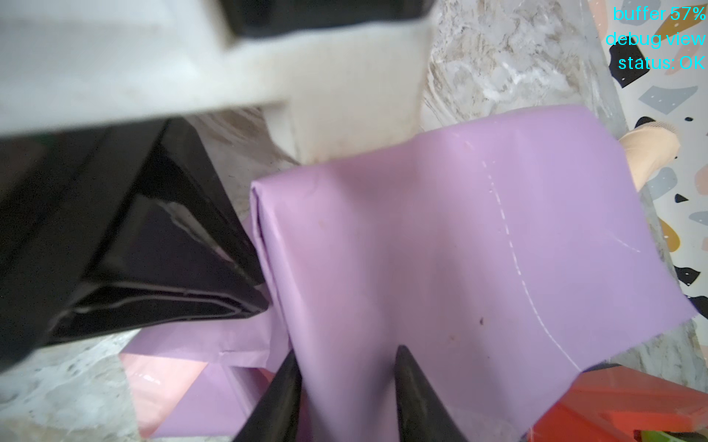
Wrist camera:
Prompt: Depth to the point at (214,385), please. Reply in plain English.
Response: The point at (214,385) is at a depth of 5 inches.

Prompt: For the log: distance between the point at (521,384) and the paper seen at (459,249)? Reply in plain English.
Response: The estimated distance from the paper seen at (459,249) to the point at (521,384) is 3 inches.

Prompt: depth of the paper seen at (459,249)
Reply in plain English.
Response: Looking through the camera, the paper seen at (459,249) is about 4 inches away.

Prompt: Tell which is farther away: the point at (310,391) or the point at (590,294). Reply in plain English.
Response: Out of the point at (310,391) and the point at (590,294), the one further from the camera is the point at (590,294).

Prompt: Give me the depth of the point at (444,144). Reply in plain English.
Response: Measured from the camera, the point at (444,144) is 4 inches away.

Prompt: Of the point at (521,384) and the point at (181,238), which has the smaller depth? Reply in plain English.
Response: Weighing the point at (521,384) against the point at (181,238) for camera distance, the nearer is the point at (181,238).

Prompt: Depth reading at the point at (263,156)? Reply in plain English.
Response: Looking through the camera, the point at (263,156) is about 6 inches away.

